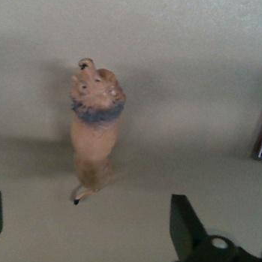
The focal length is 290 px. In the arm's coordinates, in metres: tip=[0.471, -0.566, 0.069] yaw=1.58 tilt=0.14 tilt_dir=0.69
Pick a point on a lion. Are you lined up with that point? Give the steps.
Lion: at (93, 132)
Spot straight below the gripper: (85, 180)
Gap right in the picture: about 0.006 m
Gap up in the picture: about 0.039 m
Picture right, in the arm's axes = (cos(yaw), sin(yaw)) = (cos(1.58), sin(1.58)) = (-0.009, 1.000)
Picture up, in the arm's axes = (-sin(yaw), cos(yaw)) = (-1.000, -0.009)
Move = gap right * picture right + gap up * picture up = 0.006 * (-0.009, 1.000) + 0.039 * (-1.000, -0.009) = (-0.039, 0.006) m
Target = tip + move = (0.471, -0.566) + (-0.039, 0.006) = (0.432, -0.560) m
Distance to move = sqrt((-0.039)^2 + 0.006^2) = 0.039 m
Lined up (within 0.02 m)? 0.039 >= 0.02, so no
